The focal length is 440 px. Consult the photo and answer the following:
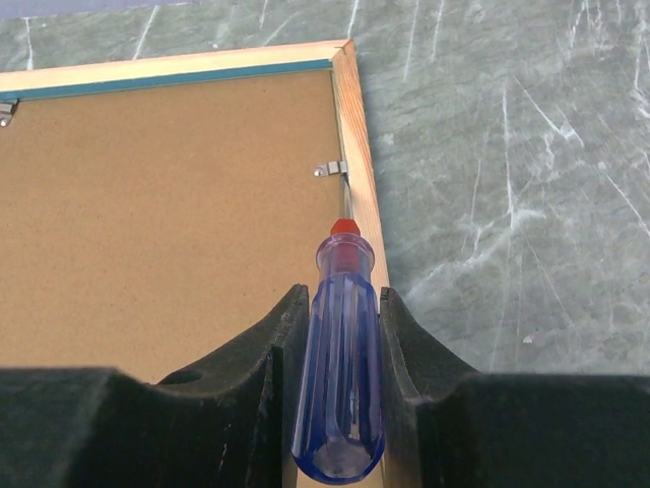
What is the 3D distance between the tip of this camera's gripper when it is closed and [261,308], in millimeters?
112

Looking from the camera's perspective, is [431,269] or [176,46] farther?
[176,46]

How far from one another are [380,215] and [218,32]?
180 millimetres

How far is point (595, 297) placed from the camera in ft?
0.805

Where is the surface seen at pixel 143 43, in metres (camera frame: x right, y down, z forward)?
(-0.127, -0.142, 0.321)

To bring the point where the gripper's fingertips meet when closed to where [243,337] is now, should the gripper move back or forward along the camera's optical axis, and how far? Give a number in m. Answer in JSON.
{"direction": "back", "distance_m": 0.049}

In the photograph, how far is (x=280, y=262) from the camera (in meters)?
0.258

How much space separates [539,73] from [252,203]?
0.216m

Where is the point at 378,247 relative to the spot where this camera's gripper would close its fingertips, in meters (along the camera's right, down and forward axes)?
(0.024, -0.016, 0.104)

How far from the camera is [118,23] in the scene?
32.9cm

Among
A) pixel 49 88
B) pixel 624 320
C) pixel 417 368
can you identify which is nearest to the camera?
pixel 417 368

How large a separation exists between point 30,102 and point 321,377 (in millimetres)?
294

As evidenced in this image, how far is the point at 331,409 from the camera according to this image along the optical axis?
110mm

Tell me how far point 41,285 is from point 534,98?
0.329 meters

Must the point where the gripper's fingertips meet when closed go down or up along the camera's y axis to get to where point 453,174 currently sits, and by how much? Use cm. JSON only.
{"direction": "up", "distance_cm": 6.2}

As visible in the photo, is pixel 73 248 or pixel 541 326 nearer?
pixel 541 326

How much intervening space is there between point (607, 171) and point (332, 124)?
0.181 m

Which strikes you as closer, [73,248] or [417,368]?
[417,368]

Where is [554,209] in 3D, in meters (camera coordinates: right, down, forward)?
(0.143, -0.021, 0.263)

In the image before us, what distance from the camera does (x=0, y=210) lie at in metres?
0.279

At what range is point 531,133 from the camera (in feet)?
0.919

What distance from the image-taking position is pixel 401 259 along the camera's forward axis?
26.1cm

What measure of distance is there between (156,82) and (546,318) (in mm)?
286

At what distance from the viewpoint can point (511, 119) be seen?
0.284m

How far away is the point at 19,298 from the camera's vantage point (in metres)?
0.262

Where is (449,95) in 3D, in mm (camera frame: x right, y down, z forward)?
(85, -101, 293)

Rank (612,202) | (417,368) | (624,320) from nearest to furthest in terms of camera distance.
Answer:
(417,368) < (624,320) < (612,202)
